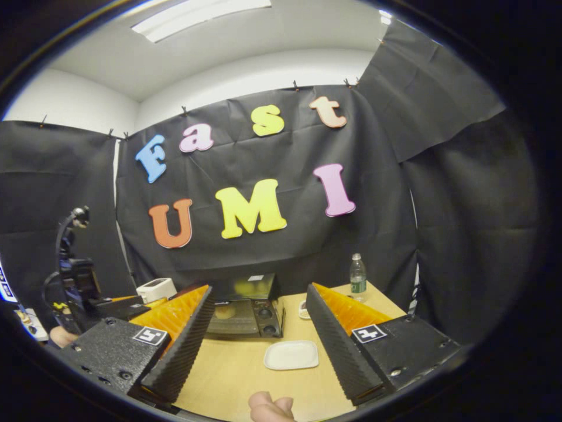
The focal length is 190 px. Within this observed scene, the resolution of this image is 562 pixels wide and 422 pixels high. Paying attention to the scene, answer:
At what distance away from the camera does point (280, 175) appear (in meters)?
1.03

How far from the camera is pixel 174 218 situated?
98.8cm

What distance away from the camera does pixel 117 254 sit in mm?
850

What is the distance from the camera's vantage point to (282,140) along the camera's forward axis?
1044mm

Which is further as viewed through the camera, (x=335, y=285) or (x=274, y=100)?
(x=274, y=100)

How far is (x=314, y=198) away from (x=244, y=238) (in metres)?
0.44

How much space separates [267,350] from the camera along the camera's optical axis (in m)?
0.41

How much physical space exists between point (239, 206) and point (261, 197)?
134 millimetres

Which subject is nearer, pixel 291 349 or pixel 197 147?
pixel 291 349

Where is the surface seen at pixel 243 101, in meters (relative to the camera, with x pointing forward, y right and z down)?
(1.099, -0.232, -0.873)

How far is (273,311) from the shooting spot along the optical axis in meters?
0.47

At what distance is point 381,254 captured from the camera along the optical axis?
0.92m

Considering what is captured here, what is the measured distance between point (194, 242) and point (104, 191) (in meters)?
0.76

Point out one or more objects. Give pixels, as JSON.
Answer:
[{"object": "tabletop", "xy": [244, 375]}]

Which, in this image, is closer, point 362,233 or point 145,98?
point 362,233

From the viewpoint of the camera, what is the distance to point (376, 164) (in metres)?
1.00

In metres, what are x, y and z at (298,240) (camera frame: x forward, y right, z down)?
(0.963, 0.094, 0.172)

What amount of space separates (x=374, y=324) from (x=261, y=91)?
1.55 m
